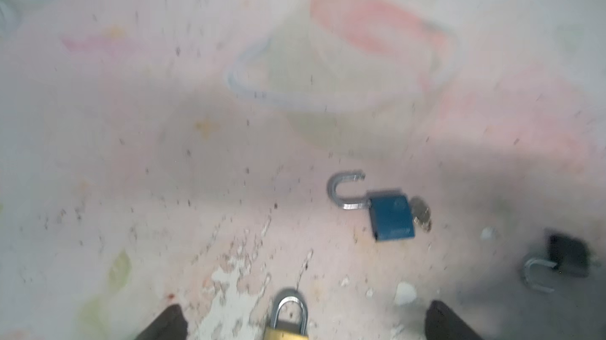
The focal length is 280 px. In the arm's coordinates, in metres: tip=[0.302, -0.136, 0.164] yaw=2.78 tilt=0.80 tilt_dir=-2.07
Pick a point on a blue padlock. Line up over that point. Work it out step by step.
Blue padlock: pixel (388, 204)
Going straight down, the gripper lands at: (273, 279)
Offset right in the image ≈ 0.102 m
Offset up in the image ≈ 0.057 m
Image right, in the arm's axes = (cos(yaw), sin(yaw)) = (cos(2.78), sin(2.78)) = (-0.935, 0.354)
Image up, in the arm's axes = (-sin(yaw), cos(yaw)) = (-0.354, -0.935)
Move = offset right * image right + offset up * image up = 0.102 * (-0.935, 0.354) + 0.057 * (-0.354, -0.935) = (-0.116, -0.017) m
Goal = tip + move = (0.302, -0.136) + (-0.116, -0.017) = (0.186, -0.153) m
Length of the move = sqrt((-0.116)^2 + (-0.017)^2) = 0.117 m
Already lined up (within 0.02 m)? 0.117 >= 0.02, so no
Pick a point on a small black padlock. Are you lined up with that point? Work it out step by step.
Small black padlock: pixel (568, 250)
Going straight down, the gripper lands at: (273, 279)
Offset right in the image ≈ 0.277 m
Offset up in the image ≈ 0.020 m
Image right, in the arm's axes = (cos(yaw), sin(yaw)) = (cos(2.78), sin(2.78)) = (-0.935, 0.354)
Image up, in the arm's axes = (-sin(yaw), cos(yaw)) = (-0.354, -0.935)
Move = offset right * image right + offset up * image up = 0.277 * (-0.935, 0.354) + 0.020 * (-0.354, -0.935) = (-0.266, 0.079) m
Goal = tip + move = (0.302, -0.136) + (-0.266, 0.079) = (0.036, -0.057) m
Length of the move = sqrt((-0.266)^2 + 0.079^2) = 0.277 m
Lined up (within 0.02 m)? 0.277 >= 0.02, so no
